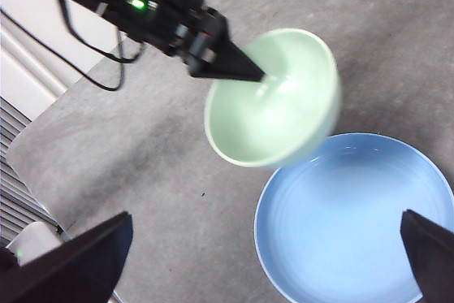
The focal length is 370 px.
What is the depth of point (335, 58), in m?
0.545
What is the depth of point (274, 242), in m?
0.386
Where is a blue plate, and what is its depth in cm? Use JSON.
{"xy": [330, 208], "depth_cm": 39.7}
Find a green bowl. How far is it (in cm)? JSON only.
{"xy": [270, 123], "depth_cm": 39.6}
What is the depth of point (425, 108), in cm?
43.8
